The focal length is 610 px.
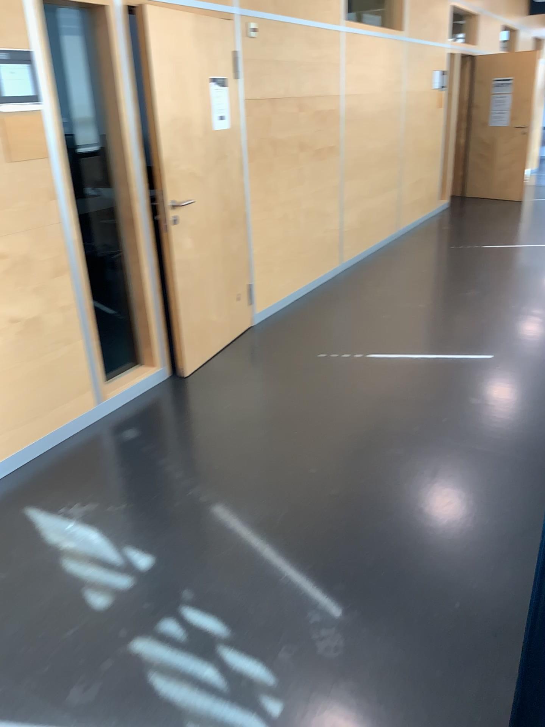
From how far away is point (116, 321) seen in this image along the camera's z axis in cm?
347

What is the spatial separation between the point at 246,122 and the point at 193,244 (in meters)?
1.07

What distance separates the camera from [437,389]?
11.3ft

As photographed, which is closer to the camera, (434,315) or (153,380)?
(153,380)

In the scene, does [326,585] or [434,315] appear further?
[434,315]

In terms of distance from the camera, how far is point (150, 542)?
7.64 ft

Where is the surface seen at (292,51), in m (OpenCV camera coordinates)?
(0.15, -2.22, 4.41)

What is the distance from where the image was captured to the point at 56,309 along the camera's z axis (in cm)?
294

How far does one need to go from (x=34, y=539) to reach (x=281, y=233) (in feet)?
10.1

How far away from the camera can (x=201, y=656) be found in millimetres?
1835

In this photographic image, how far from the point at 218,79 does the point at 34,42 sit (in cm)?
140

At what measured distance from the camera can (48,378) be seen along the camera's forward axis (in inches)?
116

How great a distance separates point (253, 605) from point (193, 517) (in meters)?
0.55

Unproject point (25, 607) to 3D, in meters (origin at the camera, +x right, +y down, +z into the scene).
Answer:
(-0.83, 0.86, 2.05)

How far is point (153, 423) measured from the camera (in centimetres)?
321

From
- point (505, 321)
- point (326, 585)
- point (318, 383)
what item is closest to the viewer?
point (326, 585)

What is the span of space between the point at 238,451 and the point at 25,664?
1.31 meters

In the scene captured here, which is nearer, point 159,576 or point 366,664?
point 366,664

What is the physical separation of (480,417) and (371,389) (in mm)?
618

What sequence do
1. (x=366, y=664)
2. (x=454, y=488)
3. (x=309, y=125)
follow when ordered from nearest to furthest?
1. (x=366, y=664)
2. (x=454, y=488)
3. (x=309, y=125)

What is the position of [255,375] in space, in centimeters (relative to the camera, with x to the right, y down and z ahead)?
(-10, 12, 371)

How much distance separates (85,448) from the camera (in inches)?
119

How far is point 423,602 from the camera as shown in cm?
199
